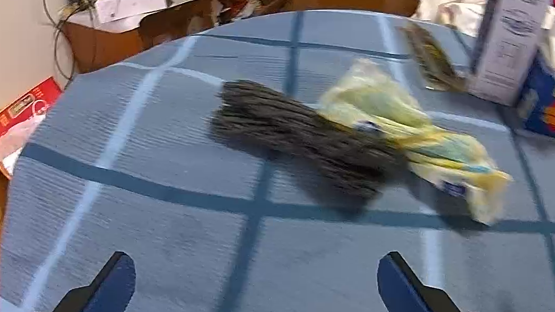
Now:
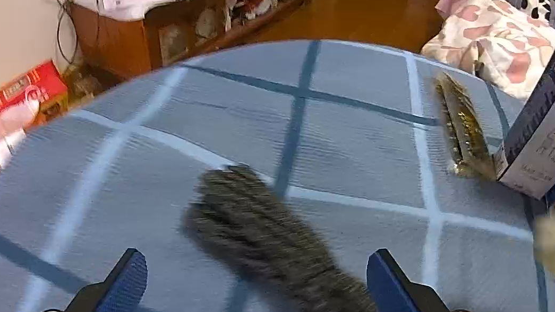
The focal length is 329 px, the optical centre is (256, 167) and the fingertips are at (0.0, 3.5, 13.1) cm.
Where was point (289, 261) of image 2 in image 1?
[307, 133]
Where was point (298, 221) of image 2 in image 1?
[308, 109]
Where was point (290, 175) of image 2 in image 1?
[294, 96]
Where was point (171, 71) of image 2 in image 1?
[186, 39]
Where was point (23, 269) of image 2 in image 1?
[79, 178]
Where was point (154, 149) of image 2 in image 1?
[184, 79]
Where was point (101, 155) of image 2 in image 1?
[143, 85]
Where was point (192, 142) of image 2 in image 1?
[213, 75]
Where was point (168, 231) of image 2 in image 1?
[201, 134]
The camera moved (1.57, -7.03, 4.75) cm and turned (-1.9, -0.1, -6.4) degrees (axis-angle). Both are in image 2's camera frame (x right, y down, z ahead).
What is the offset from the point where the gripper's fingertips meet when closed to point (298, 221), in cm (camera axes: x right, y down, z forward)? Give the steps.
Match in image 1: (308, 109)
Lens distortion: small
Corrected for the turn = (308, 109) rotated by (1.9, 0.1, 6.4) degrees = (316, 104)
Parallax in y = 104 - 221 = -117 px
Pixels from centre = 104 - 167 = -63 px
Depth = (focal length · move down - pixels from centre · move ahead) / parallax = (329 · (-7.03) - (-63) · 4.75) / (-117) = (-2312.87 - (-299.25)) / (-117) = -2013.62 / (-117) = 17.2 cm
Right of the camera = (x - centre x) · depth / focal length = (298 - 256) · 17.2 / 329 = 2.2 cm
Down from the camera = (y - centre y) · depth / focal length = (221 - 167) · 17.2 / 329 = 2.8 cm
From the fingertips = (right, down, depth) - fingertips = (2.2, 2.8, 17.2) - (0.0, 3.5, 13.1) = (2.2, -0.7, 4.1) cm
Would closing now pinch that exact spot? no
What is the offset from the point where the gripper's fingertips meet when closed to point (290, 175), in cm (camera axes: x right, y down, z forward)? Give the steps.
Match in image 1: (294, 96)
Lens distortion: small
Corrected for the turn = (294, 96) rotated by (1.9, 0.1, 6.4) degrees = (303, 89)
Parallax in y = 89 - 175 = -86 px
Pixels from centre = 89 - 167 = -78 px
Depth = (focal length · move down - pixels from centre · move ahead) / parallax = (329 · (-7.03) - (-78) · 4.75) / (-86) = (-2312.87 - (-370.5)) / (-86) = -1942.37 / (-86) = 22.6 cm
Right of the camera = (x - centre x) · depth / focal length = (290 - 256) · 22.6 / 329 = 2.3 cm
Down from the camera = (y - centre y) · depth / focal length = (175 - 167) · 22.6 / 329 = 0.5 cm
From the fingertips = (right, down, depth) - fingertips = (2.3, 0.5, 22.6) - (0.0, 3.5, 13.1) = (2.3, -3.0, 9.5) cm
Would closing now pinch that exact spot? no
